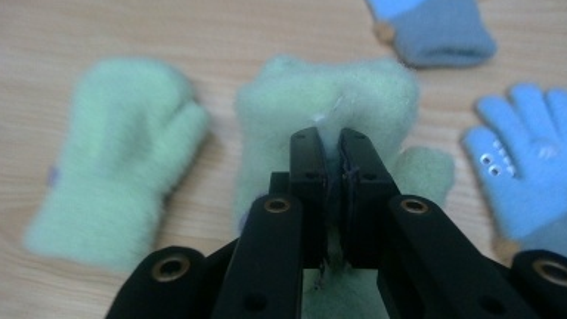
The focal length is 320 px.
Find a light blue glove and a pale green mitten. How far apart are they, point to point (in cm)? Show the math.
Light blue glove: at (539, 151), depth ≈ 16.5 cm
Pale green mitten: at (139, 123), depth ≈ 16.3 cm
Difference in the image plane ≈ 20.7 cm
Depth difference = 16.5 - 16.3 = 0.2 cm
Distance = √(difference in the image plane² + depth difference²) = √(20.7² + 0.2²) = 20.7 cm
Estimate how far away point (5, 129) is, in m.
0.191
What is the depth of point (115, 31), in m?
0.229
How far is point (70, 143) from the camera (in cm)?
16.4
